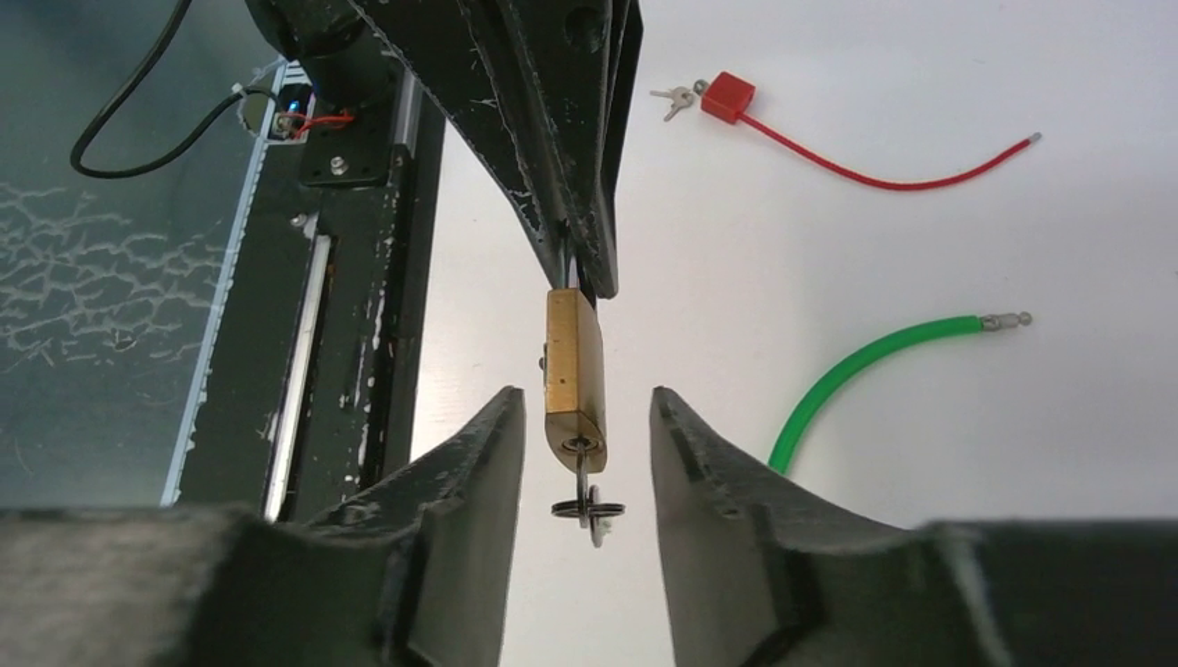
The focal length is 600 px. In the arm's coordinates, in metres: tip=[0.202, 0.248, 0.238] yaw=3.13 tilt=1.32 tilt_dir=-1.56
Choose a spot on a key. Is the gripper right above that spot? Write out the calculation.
Key: at (681, 96)
Spot straight below the gripper: (587, 401)
Gap right in the image ≈ 0.056 m
Gap up in the image ≈ 0.335 m
Image right, in the arm's axes = (cos(yaw), sin(yaw)) = (cos(3.13), sin(3.13)) = (-1.000, 0.012)
Image up, in the arm's axes = (-sin(yaw), cos(yaw)) = (-0.012, -1.000)
Move = gap right · image right + gap up · image up = 0.056 · (-1.000, 0.012) + 0.335 · (-0.012, -1.000) = (-0.060, -0.334) m
Target = tip + move = (0.202, 0.248) + (-0.060, -0.334) = (0.142, -0.086) m
Distance to move = √((-0.060)² + (-0.334)²) = 0.339 m
Lined up (within 0.02 m)? 0.339 ≥ 0.02, so no
